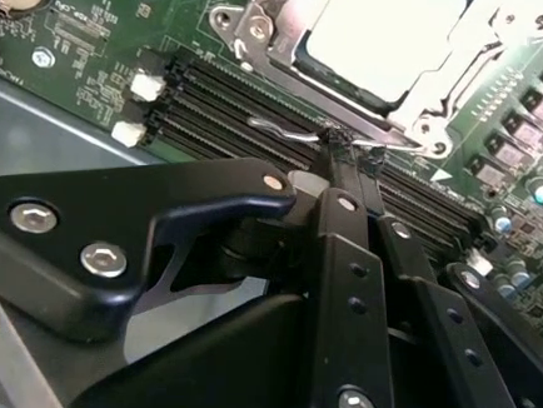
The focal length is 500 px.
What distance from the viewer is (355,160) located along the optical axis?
15.3 centimetres

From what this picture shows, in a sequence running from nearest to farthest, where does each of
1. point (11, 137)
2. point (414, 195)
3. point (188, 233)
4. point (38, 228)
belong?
point (38, 228) → point (188, 233) → point (11, 137) → point (414, 195)

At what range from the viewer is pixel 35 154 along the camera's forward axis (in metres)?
0.177

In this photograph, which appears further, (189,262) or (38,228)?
(189,262)

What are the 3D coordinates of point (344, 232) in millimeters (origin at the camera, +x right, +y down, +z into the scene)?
(16, 6, 105)

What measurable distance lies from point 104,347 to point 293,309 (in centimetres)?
3.0

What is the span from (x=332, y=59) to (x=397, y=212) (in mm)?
72

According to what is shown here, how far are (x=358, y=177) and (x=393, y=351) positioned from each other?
66mm

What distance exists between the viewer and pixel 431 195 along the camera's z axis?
0.653 ft

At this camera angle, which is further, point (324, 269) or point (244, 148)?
point (244, 148)

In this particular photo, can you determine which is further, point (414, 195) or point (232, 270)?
point (414, 195)

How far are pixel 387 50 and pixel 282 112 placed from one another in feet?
0.147

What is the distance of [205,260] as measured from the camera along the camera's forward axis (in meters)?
0.108

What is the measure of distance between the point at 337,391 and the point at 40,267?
43 mm

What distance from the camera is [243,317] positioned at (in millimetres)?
80

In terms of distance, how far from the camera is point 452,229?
0.206m

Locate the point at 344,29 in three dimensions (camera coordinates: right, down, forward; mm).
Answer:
(24, -58, 163)

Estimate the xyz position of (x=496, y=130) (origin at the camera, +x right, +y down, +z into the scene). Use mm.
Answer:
(86, -28, 184)

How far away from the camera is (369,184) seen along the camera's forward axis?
14.1 centimetres

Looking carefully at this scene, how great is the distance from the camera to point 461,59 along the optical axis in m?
0.166

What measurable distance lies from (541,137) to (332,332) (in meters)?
0.144

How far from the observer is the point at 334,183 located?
0.134 m

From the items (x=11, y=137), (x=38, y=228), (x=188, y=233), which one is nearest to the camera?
(x=38, y=228)
